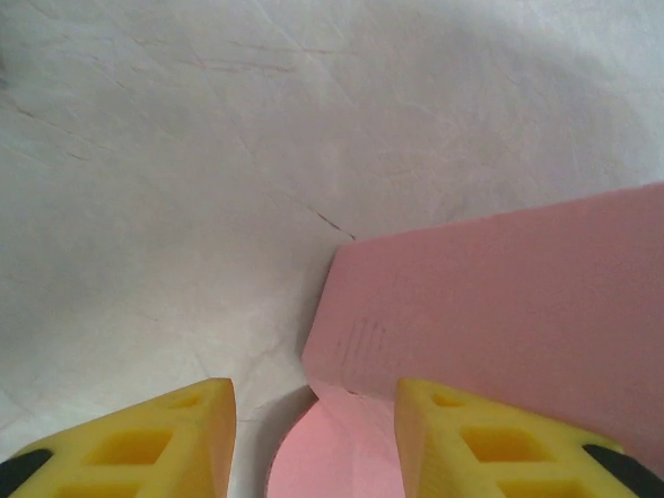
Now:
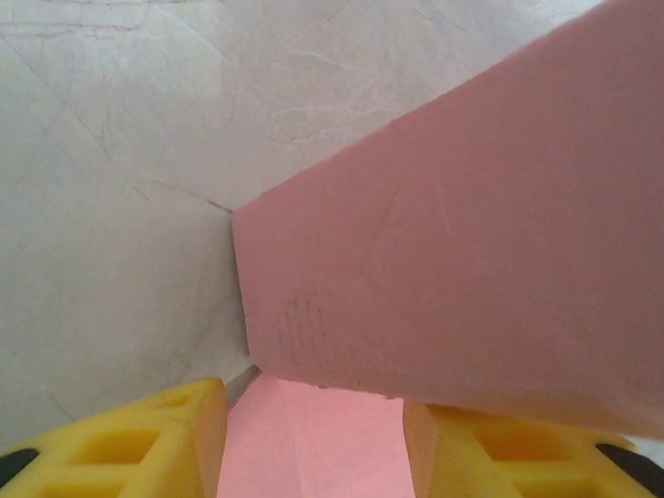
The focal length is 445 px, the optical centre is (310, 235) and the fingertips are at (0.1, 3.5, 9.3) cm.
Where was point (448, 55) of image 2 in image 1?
[527, 119]
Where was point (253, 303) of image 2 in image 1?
[330, 311]
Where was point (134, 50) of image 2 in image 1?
[287, 87]
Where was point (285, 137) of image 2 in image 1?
[383, 171]
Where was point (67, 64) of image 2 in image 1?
[240, 94]
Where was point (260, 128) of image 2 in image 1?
[366, 161]
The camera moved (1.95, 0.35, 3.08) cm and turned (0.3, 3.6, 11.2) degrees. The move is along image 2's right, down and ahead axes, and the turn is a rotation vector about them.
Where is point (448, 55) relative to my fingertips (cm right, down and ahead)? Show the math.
Match in image 1: (527, 119)
Lens distortion: small
Without the rotation = (527, 119) rotated by (-0.3, -3.6, -11.2) degrees = (468, 88)
Shift in y = 88 − 55 = 33 px
Pixels from centre = 88 − 235 = -147 px
Depth = (focal length × move down − pixels from centre × move ahead) ÷ shift = (445 × 0.35 − (-147) × 3.08) ÷ 33 = (155.75 − (-452.76)) ÷ 33 = 608.51 ÷ 33 = 18.4 cm
Right of the camera = (x − centre x) × depth ÷ focal length = (448 − 310) × 18.4 ÷ 445 = 5.7 cm
Down from the camera = (y − centre y) × depth ÷ focal length = (55 − 235) × 18.4 ÷ 445 = -7.4 cm
Offset = (right, down, depth) − fingertips = (5.7, -7.4, 18.4) − (0.1, 3.5, 9.3) = (5.6, -10.9, 9.1) cm
If I closed now, would that point be between the fingertips? no
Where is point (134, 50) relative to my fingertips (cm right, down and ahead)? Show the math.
Match in image 1: (287, 87)
Lens distortion: small
Without the rotation = (287, 87) rotated by (-0.3, -3.6, -11.2) degrees = (231, 99)
Shift in x = 231 − 134 = 97 px
Pixels from centre = 231 − 310 = -79 px
Depth = (focal length × move right − pixels from centre × move ahead) ÷ shift = (445 × 1.95 − (-79) × 3.08) ÷ 97 = (867.75 − (-243.32)) ÷ 97 = 1111.07 ÷ 97 = 11.5 cm
Right of the camera = (x − centre x) × depth ÷ focal length = (134 − 310) × 11.5 ÷ 445 = -4.5 cm
Down from the camera = (y − centre y) × depth ÷ focal length = (50 − 235) × 11.5 ÷ 445 = -4.8 cm
Offset = (right, down, depth) − fingertips = (-4.5, -4.8, 11.5) − (0.1, 3.5, 9.3) = (-4.6, -8.3, 2.2) cm
If I closed now, would that point be between the fingertips? no
